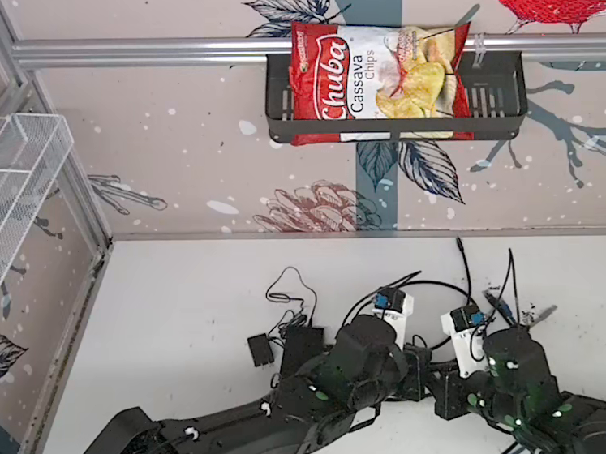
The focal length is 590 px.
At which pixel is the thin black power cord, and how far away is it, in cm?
(291, 266), 114.3 cm
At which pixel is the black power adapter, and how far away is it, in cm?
(260, 344), 105.7 cm
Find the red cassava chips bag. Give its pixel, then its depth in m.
(411, 71), 0.901 m
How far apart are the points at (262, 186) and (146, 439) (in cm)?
78.7
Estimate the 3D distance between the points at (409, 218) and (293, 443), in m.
0.75
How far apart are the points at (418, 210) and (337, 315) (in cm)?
32.5
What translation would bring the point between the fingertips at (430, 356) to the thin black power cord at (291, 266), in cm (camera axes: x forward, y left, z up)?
27.6, 23.2, 14.1
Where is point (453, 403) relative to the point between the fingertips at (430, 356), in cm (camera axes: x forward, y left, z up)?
-8.9, -1.8, -5.1
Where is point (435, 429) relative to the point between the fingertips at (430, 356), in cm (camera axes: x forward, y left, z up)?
9.0, -2.0, -13.0
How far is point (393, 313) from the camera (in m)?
0.78
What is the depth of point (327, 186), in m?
1.22
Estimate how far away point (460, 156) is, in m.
1.18
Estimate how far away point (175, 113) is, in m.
1.09
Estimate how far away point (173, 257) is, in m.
1.23
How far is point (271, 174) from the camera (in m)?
1.20
